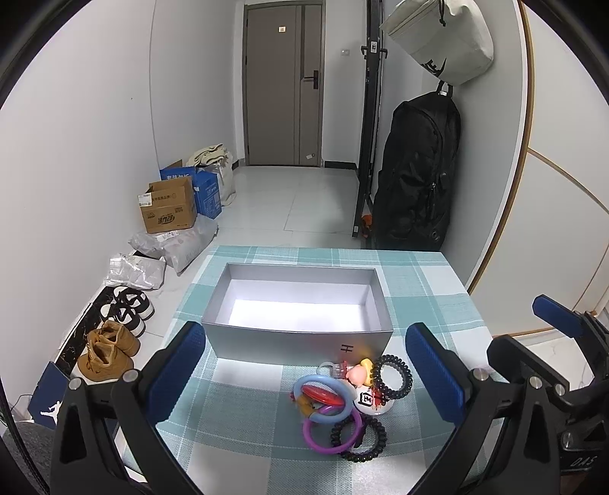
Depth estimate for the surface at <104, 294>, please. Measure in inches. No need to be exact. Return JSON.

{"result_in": 29}

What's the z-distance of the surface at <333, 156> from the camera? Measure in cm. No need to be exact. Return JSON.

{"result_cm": 235}

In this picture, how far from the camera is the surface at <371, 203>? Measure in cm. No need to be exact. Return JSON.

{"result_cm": 151}

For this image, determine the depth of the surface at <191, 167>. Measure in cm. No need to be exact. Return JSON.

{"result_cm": 110}

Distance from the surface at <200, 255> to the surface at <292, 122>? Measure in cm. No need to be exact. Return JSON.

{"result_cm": 181}

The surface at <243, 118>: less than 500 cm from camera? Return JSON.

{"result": true}

